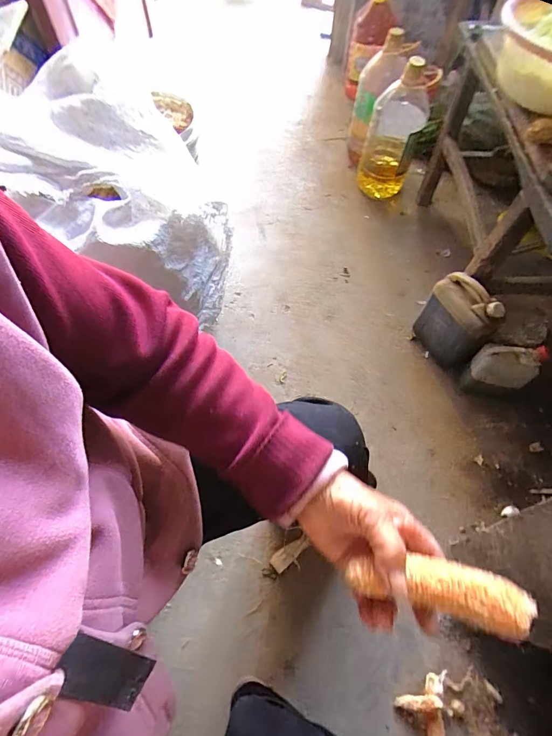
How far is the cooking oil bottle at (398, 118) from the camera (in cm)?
112.5
